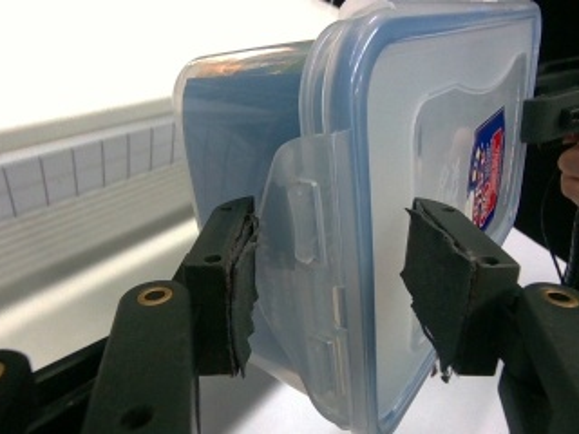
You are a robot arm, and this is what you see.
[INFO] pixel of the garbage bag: No garbage bag visible
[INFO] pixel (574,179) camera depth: 273 mm
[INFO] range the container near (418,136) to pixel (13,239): 322 mm
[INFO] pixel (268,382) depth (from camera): 296 mm
